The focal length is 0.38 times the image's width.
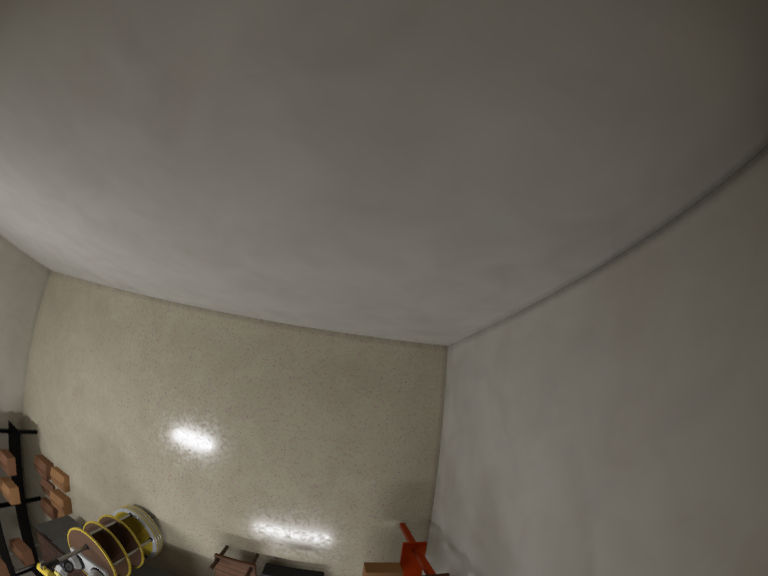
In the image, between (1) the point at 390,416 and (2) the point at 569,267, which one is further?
(1) the point at 390,416

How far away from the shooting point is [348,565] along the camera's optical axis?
1.782 meters

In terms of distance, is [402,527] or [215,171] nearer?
[215,171]

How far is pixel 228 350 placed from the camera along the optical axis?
2334 mm

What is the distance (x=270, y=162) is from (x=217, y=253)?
30.37 inches

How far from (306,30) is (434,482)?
2933 millimetres

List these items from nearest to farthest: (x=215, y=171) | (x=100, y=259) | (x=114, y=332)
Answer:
(x=215, y=171), (x=100, y=259), (x=114, y=332)

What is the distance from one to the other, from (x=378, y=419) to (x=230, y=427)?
51.95 inches

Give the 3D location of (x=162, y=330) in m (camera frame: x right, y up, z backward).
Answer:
(-2.171, -0.417, -2.261)

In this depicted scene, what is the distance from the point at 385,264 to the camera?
119.5 cm

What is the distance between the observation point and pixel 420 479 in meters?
2.196

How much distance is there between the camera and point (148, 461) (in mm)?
1783

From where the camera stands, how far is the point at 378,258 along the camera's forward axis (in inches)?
45.29

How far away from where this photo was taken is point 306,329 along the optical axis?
2.524 m

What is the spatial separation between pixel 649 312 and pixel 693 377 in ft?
0.934

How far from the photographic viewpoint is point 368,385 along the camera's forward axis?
2.439m

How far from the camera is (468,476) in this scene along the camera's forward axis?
1.693 m

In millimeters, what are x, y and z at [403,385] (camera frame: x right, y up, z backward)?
(173, -865, -2484)

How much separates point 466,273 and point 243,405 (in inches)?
84.84

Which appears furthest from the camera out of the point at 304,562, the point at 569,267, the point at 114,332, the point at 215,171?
the point at 114,332

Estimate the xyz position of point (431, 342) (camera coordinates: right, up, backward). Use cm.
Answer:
(43.1, -49.5, -259.0)

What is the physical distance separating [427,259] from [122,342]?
10.225ft

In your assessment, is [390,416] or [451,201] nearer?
[451,201]
